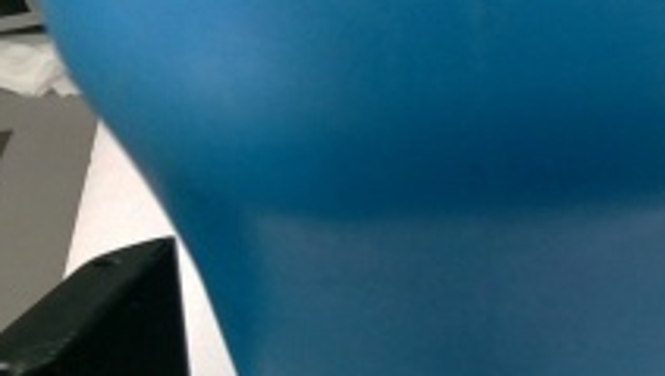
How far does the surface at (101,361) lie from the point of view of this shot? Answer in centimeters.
It's roughly 7.7 cm from the lens.
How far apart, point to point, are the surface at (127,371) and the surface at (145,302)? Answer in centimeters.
Just about 1.0 cm.
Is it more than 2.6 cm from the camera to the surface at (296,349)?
Yes
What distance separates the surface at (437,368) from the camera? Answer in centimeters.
About 5.5 cm.
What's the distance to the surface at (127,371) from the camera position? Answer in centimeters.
Close to 8.3 cm.
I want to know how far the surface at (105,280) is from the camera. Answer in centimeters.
The depth is 8.7 cm.
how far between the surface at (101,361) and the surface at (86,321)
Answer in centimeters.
0.5 cm or so.
